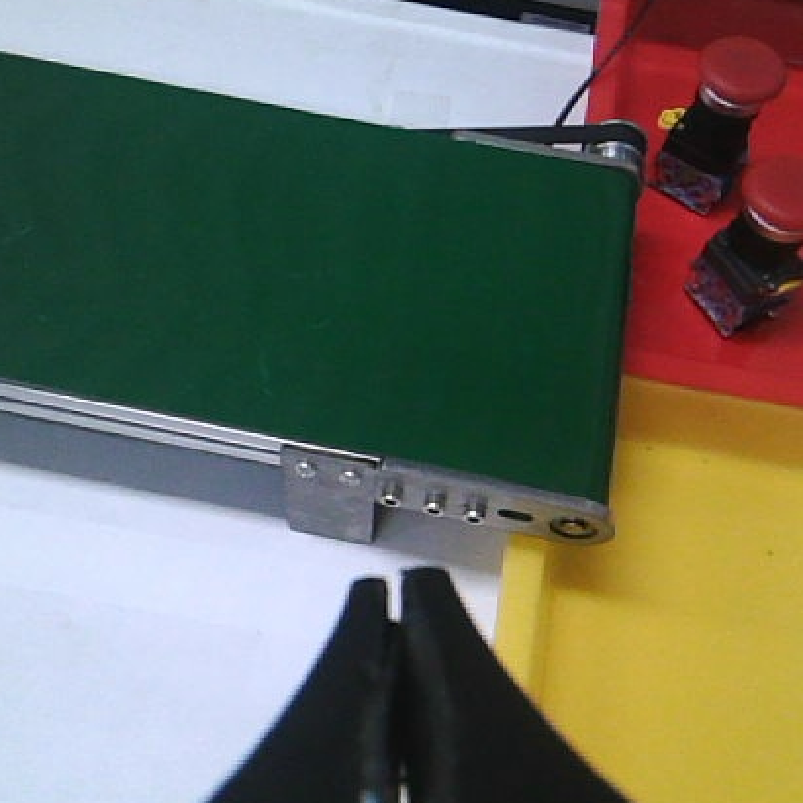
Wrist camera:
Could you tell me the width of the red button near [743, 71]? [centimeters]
Roughly 3.6 centimeters

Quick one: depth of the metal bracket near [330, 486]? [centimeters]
Roughly 33.6 centimeters

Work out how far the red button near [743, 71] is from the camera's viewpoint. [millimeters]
Roughly 413 millimeters

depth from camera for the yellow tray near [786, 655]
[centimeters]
Roughly 36.2 centimeters

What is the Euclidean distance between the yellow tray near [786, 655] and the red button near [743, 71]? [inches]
Roughly 9.4 inches

